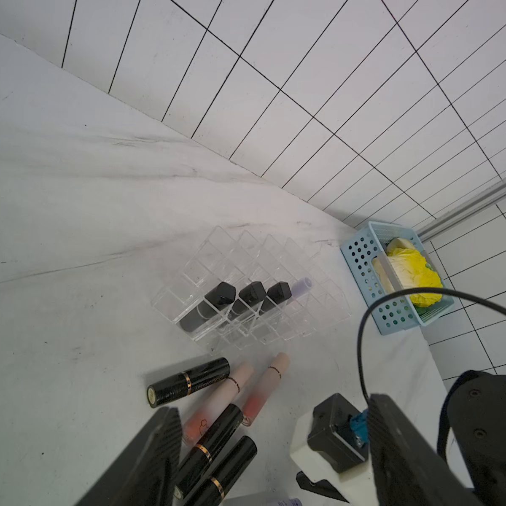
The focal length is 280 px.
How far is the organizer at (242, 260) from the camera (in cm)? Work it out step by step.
Actual size ≈ 17.4 cm
Edges: (197, 251), (295, 337)
Apparent size = √((295 − 197)² + (337 − 251)²) = 130 px
Distance = focal length × actual size ÷ apparent size = 280 × 17.4 ÷ 130 = 37.5 cm
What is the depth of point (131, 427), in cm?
22.8
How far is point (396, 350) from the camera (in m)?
0.57
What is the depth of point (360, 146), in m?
0.54
